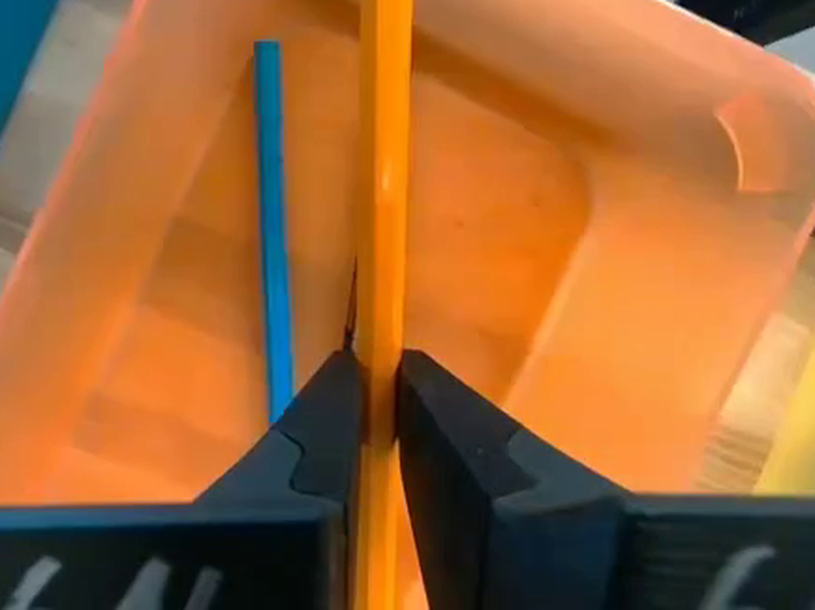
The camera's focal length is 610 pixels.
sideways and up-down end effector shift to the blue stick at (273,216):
Left by 1.0 inches, then up by 0.4 inches.
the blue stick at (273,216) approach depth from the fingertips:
2.7 inches.
